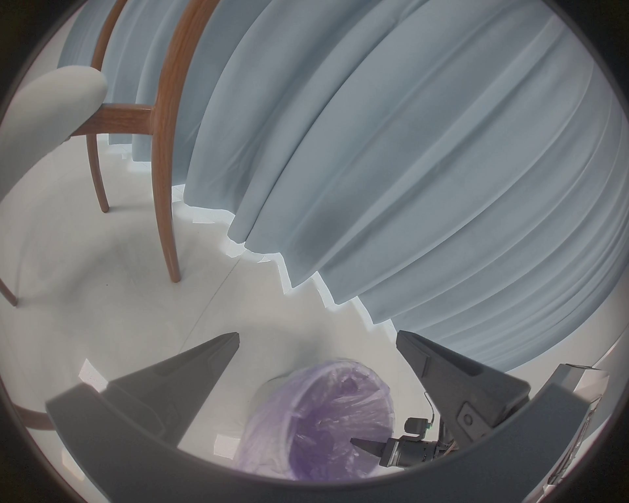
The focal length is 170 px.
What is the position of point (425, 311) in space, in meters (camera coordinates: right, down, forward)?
(0.471, 0.254, 0.620)

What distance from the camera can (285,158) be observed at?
0.322m

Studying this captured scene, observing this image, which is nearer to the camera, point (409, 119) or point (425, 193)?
point (409, 119)

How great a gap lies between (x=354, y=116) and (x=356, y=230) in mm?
236

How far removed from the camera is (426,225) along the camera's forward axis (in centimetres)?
38.3

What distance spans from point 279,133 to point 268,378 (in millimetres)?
565

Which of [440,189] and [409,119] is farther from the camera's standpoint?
[440,189]

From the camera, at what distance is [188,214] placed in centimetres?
48.4

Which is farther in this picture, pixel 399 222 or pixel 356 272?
pixel 356 272

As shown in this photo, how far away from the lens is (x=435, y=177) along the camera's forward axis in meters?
0.349

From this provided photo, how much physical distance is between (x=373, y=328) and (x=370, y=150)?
68.4cm

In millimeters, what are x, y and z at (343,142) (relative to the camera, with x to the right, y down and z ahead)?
(59, -220, 303)

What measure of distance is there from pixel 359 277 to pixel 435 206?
1.014 feet

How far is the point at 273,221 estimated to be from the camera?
44.9cm

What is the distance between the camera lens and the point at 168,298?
13.17 inches

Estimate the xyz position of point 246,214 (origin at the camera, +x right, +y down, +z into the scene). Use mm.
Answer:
(-182, -101, 429)

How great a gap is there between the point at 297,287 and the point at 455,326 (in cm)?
77.1

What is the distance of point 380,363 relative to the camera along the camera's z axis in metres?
0.594

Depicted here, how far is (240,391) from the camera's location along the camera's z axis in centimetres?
31.3

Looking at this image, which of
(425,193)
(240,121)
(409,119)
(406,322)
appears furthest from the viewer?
(406,322)

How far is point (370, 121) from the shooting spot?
10.94 inches

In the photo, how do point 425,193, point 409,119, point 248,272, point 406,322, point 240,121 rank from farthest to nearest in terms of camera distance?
1. point 406,322
2. point 248,272
3. point 425,193
4. point 240,121
5. point 409,119

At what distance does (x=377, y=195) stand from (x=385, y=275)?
26.2cm
